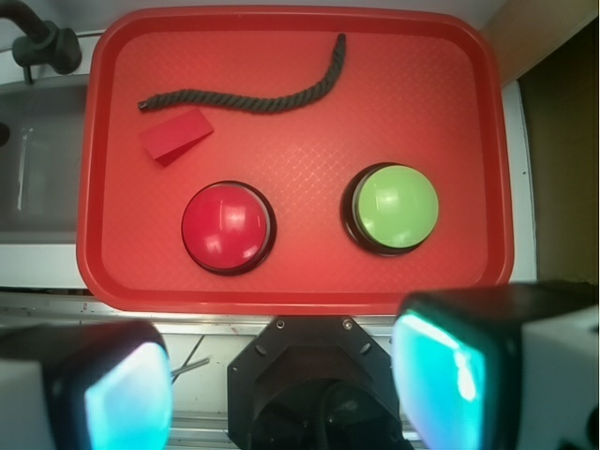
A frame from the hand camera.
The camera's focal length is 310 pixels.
From which side should air be blown at the cube at 175,135 to move it toward the photo's middle, left or right? Return JSON. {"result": "left"}
With y measured downward from the top of the image, whose center has the lower y number, the cube at 175,135 or the red button at 227,224? Return JSON. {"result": "the cube"}
